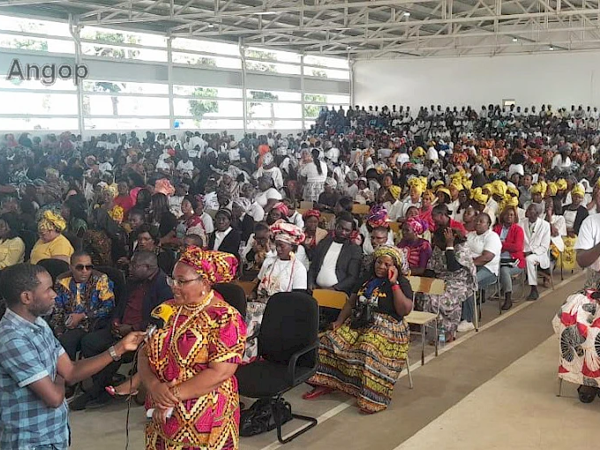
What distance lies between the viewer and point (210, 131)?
2349 cm

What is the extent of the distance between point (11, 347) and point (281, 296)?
2136 millimetres

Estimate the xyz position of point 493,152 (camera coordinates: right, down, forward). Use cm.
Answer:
(442, -166, 1664)

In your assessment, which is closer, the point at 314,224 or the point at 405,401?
the point at 405,401

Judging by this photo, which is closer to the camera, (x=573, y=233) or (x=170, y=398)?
(x=170, y=398)

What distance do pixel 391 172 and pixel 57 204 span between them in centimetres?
556

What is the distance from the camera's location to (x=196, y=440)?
2.74m

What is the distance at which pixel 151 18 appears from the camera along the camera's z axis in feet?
55.9

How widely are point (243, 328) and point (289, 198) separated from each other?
846 centimetres

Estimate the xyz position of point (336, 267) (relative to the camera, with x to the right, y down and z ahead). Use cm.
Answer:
(30, 35, 595)

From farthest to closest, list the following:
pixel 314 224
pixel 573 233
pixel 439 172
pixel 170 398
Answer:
1. pixel 439 172
2. pixel 573 233
3. pixel 314 224
4. pixel 170 398

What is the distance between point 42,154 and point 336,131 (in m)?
11.4

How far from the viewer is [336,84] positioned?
99.9 feet

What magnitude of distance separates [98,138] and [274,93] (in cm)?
1033

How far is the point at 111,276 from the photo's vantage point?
17.9 ft

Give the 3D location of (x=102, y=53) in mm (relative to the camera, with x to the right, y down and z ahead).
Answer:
(-5283, -4598, 19617)

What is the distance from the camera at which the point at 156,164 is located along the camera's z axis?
1364cm

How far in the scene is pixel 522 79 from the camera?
27.7 metres

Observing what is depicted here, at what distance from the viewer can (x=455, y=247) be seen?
21.4ft

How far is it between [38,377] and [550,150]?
15131 mm

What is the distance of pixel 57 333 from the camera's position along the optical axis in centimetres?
524

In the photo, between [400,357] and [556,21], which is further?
[556,21]

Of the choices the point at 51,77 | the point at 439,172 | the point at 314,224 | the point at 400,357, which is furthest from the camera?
the point at 51,77
